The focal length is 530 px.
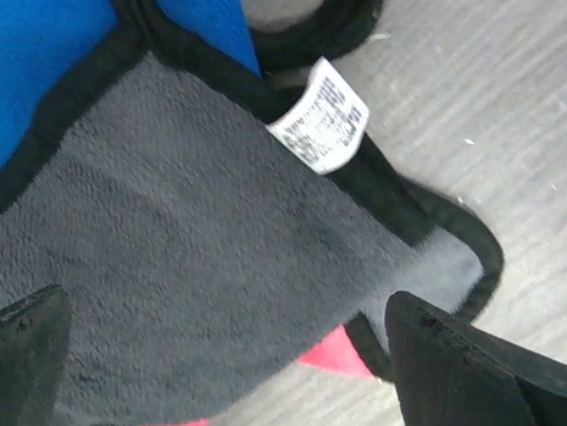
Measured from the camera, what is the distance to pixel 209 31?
14.5 centimetres

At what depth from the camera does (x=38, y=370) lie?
0.385ft

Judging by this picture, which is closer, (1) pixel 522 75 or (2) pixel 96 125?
(2) pixel 96 125

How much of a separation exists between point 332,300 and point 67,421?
0.10 m

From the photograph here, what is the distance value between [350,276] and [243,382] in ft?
0.17

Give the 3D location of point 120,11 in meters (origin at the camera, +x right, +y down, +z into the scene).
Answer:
(-0.044, -0.054, 0.138)

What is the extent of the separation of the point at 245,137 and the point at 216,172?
0.01 meters

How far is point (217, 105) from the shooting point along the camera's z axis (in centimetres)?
14.4

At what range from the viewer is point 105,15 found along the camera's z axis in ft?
0.46

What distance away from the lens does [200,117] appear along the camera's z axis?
14.3cm

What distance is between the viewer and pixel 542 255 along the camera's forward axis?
8.66 inches

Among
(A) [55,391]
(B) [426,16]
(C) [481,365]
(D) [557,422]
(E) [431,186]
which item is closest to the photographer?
(D) [557,422]

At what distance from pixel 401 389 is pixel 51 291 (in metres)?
0.09

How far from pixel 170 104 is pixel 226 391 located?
0.10m

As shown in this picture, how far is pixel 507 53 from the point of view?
0.18 m

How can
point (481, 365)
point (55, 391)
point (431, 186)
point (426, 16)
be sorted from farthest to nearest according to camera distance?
point (431, 186) → point (426, 16) → point (55, 391) → point (481, 365)

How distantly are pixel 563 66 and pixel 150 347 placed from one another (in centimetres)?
16.4

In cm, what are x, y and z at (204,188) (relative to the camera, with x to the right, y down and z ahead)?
(-2.2, -0.7, 14.4)

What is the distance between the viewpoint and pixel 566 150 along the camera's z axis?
0.655ft

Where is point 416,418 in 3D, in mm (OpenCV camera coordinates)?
(31, 48, 125)

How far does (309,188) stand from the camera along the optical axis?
155 mm

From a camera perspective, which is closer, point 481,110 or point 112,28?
point 112,28

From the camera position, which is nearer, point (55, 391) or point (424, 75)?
point (55, 391)
